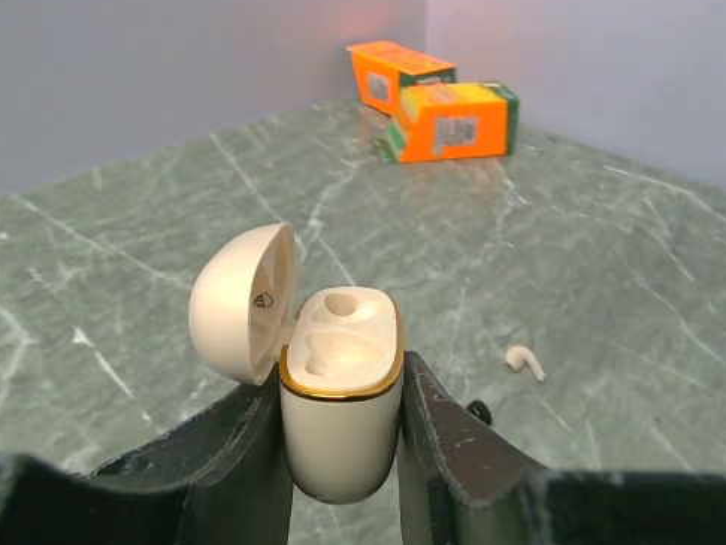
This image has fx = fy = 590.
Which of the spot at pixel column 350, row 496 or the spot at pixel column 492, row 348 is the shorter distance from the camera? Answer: the spot at pixel column 350, row 496
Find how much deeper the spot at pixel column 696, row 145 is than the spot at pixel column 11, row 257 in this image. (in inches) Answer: 6 inches
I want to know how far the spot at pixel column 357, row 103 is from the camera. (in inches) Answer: 33 inches
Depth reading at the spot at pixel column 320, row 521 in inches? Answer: 12 inches
